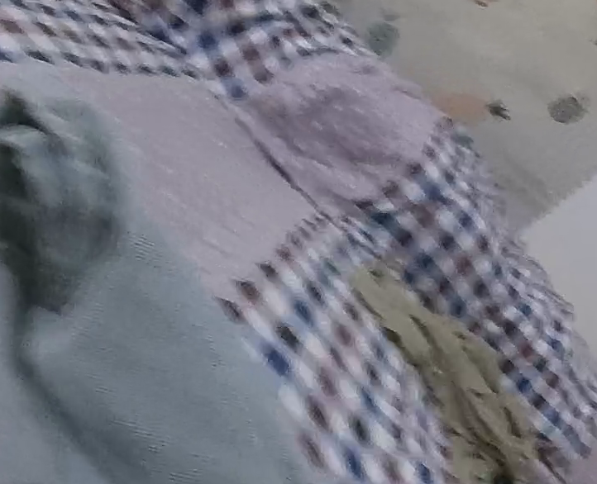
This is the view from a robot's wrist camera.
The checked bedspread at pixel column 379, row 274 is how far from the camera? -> 27.6 inches
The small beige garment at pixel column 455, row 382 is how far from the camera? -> 24.6 inches
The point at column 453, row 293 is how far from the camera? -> 31.7 inches
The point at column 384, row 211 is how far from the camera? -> 30.6 inches
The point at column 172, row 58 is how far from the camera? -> 25.7 inches
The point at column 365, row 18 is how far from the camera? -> 47.9 inches
